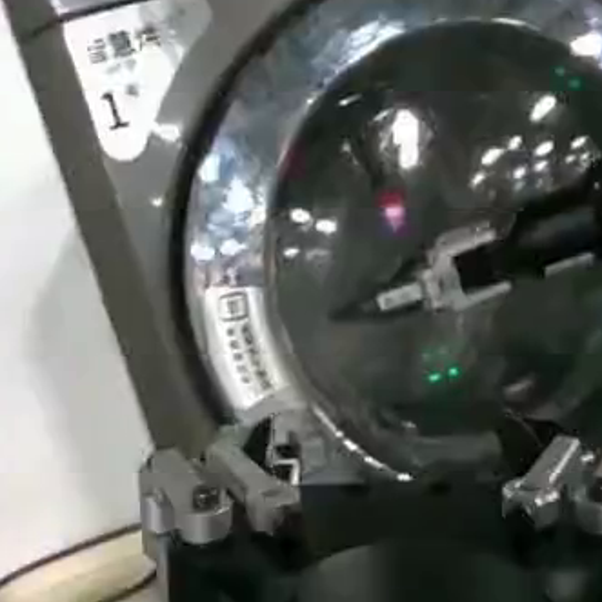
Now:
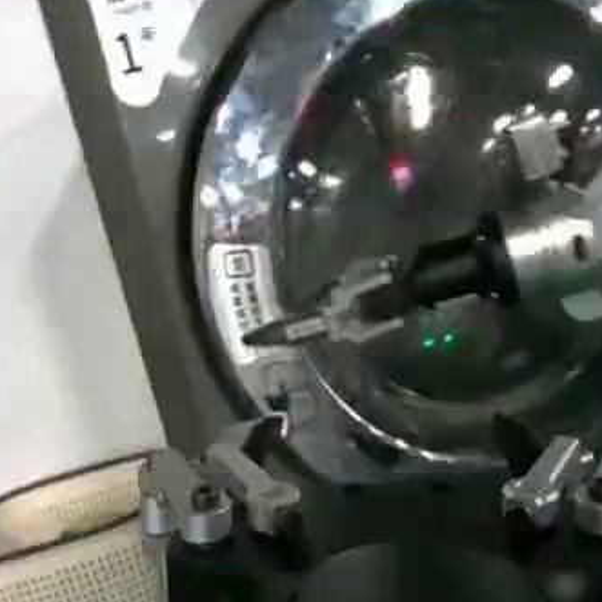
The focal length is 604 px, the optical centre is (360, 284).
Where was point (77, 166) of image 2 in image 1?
[70, 232]
